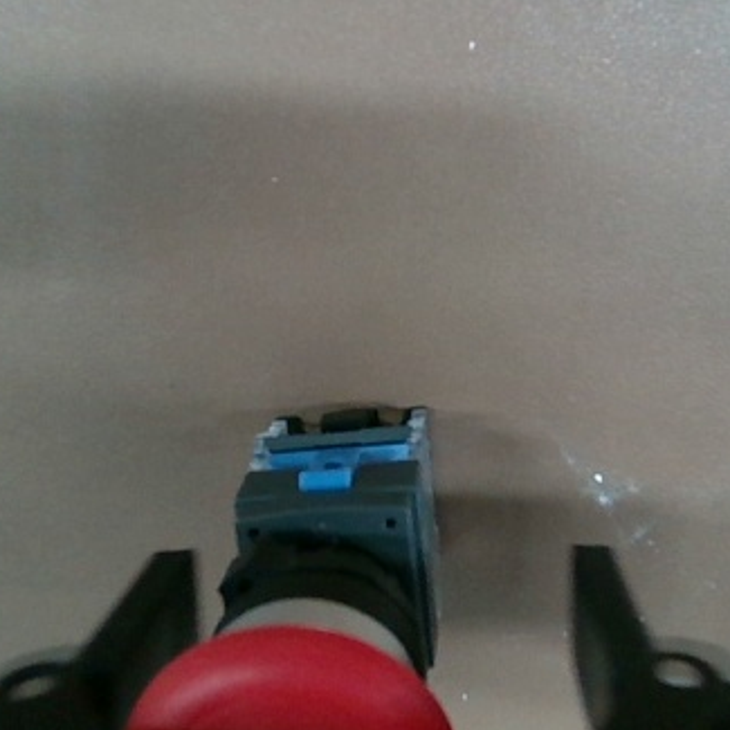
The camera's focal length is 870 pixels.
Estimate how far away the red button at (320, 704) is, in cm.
9.8
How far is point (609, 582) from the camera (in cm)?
13.9
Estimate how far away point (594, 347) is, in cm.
16.2
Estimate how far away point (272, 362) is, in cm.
16.3
